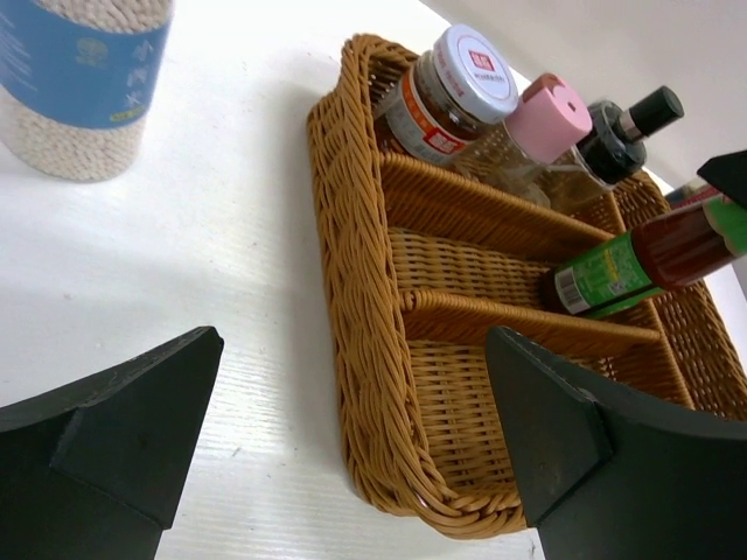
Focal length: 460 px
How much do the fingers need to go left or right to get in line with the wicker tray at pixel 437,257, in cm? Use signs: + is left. -5.6
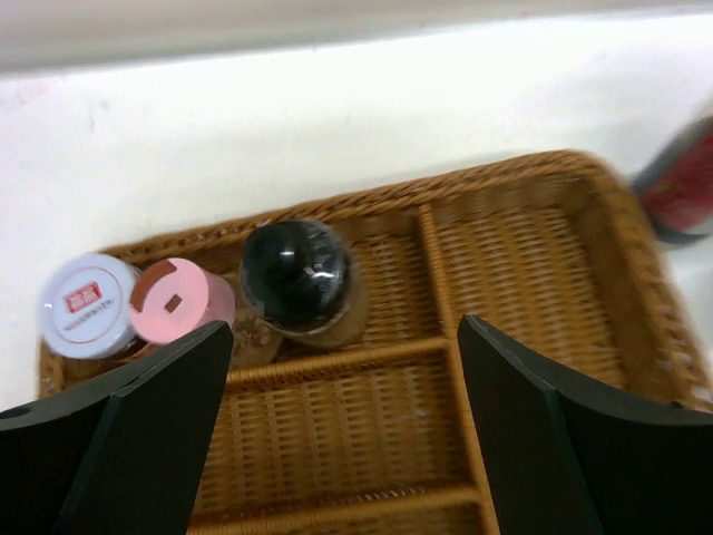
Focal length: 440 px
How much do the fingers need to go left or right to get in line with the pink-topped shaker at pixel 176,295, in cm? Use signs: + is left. +9.0
